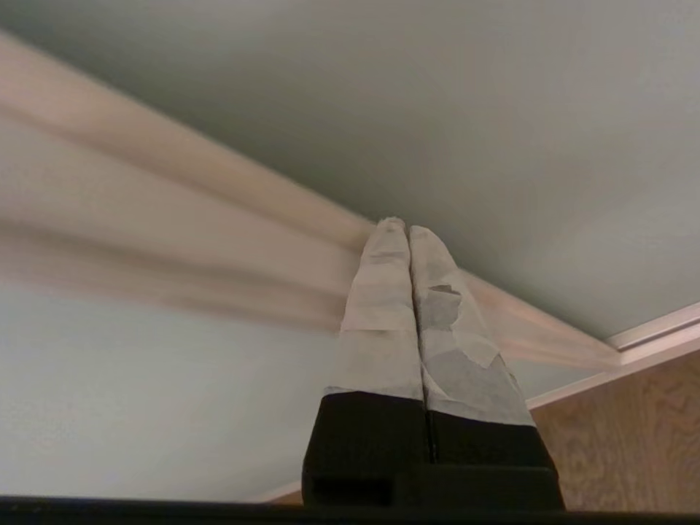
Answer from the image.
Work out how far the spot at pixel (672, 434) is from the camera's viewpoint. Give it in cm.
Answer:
Roughly 66.0 centimetres.
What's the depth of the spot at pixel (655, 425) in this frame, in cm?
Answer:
I'd estimate 67.3 centimetres.
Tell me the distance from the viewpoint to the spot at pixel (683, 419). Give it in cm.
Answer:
Approximately 65.7 centimetres.
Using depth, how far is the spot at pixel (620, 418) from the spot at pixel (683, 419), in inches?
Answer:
I'd say 3.2 inches.
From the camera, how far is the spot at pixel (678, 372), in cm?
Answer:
Its depth is about 66.5 centimetres.
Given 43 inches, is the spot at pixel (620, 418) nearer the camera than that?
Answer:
Yes.
